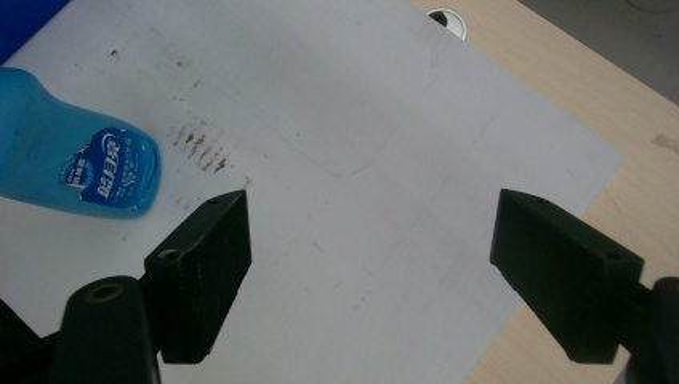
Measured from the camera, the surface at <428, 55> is 14.5 in away.
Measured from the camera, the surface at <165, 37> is 15.0 in away.
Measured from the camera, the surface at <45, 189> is 9.2 in away.
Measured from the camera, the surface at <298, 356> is 12.8 in away.
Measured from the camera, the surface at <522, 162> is 13.7 in away.
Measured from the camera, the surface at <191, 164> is 14.1 in away.
